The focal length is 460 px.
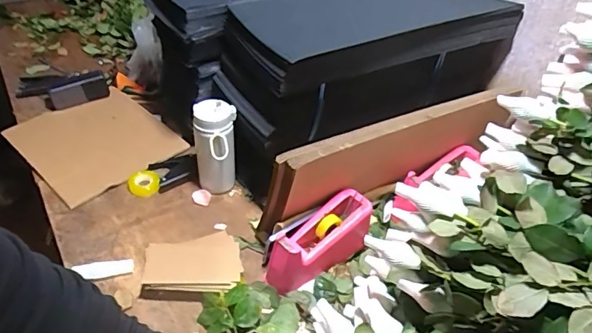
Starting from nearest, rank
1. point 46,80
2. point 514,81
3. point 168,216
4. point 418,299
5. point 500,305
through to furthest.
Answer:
point 500,305
point 418,299
point 168,216
point 514,81
point 46,80

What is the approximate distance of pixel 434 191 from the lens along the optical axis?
66.5 cm

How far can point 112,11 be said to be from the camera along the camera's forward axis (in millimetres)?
1481

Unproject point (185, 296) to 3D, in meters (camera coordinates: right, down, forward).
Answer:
(-0.177, 0.208, 0.731)

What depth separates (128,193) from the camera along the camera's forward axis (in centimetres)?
91.7

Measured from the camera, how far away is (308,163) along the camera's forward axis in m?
0.700

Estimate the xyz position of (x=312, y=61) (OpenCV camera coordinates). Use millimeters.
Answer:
(25, -161, 700)

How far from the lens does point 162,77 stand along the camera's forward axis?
1.181m

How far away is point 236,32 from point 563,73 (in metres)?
0.530

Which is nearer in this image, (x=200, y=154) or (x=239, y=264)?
(x=239, y=264)

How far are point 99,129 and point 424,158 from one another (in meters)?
0.741

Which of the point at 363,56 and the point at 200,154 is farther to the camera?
the point at 200,154

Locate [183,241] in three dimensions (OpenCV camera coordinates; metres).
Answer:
(-0.202, 0.135, 0.819)

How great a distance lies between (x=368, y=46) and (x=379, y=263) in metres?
0.356

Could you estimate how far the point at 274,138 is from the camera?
2.695 ft

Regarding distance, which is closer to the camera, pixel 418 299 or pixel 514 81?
pixel 418 299

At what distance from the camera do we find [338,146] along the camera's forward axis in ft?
2.382

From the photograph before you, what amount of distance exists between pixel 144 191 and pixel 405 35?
0.579m

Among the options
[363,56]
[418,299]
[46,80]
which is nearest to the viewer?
[418,299]

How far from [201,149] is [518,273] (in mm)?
652

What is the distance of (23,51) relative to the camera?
1.331 meters

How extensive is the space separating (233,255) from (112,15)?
1045 mm

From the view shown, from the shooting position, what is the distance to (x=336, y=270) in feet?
2.587
